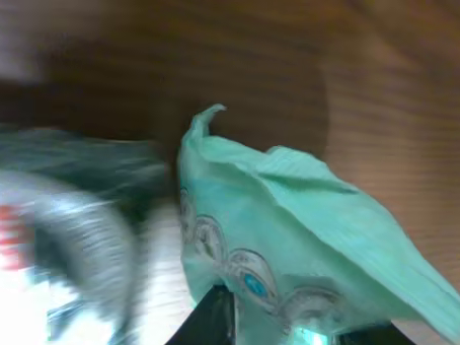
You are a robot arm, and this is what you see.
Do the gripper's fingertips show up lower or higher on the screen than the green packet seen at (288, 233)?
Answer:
lower
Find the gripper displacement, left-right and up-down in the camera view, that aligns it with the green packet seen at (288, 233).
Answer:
0.1 in to the right, 1.2 in up
